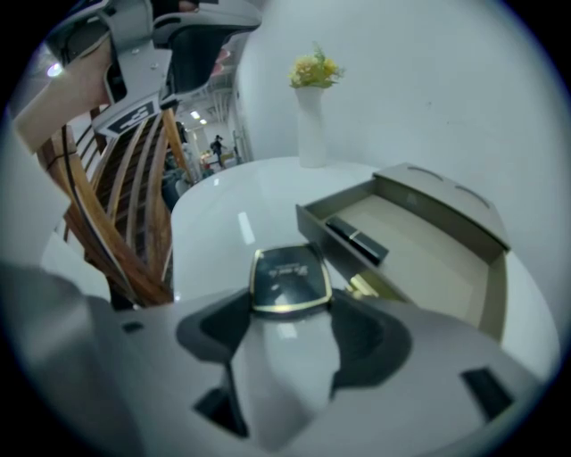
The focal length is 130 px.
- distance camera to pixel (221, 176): 48 cm.
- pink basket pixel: Not in this picture.
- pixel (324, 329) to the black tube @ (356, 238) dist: 9 cm.
